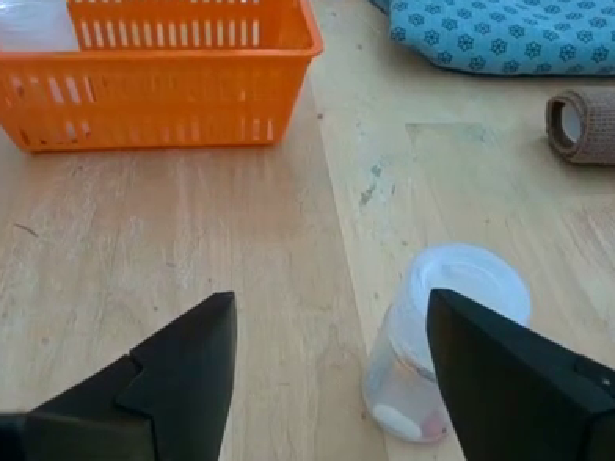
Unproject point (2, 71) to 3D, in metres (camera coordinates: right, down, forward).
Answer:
(-0.117, -0.061, 0.188)

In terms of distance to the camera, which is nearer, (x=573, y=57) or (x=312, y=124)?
(x=312, y=124)

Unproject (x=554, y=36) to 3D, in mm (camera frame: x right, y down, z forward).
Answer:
(142, -112, 299)

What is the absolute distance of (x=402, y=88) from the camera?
29.5cm

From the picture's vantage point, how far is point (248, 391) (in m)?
0.164

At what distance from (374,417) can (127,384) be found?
0.112 meters

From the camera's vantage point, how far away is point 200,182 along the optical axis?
0.746 feet

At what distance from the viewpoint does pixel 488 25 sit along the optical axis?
0.984 feet

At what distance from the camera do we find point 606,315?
0.198 metres

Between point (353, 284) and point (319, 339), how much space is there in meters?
0.028

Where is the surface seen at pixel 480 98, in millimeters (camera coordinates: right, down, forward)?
(98, -76, 295)

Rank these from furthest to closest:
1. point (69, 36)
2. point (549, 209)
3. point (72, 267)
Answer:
point (549, 209)
point (69, 36)
point (72, 267)

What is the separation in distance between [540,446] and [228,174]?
0.185 m

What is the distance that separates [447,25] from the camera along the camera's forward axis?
0.298m

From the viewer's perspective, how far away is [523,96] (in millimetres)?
300

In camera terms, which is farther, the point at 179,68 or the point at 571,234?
the point at 571,234

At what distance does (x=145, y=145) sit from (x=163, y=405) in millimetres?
191

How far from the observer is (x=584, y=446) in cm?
6.1

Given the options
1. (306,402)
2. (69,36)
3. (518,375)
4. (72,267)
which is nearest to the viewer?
(518,375)

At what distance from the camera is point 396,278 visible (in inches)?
7.90

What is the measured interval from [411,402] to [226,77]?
141 millimetres

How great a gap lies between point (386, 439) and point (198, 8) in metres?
0.241

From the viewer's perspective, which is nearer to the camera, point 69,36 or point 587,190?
point 69,36
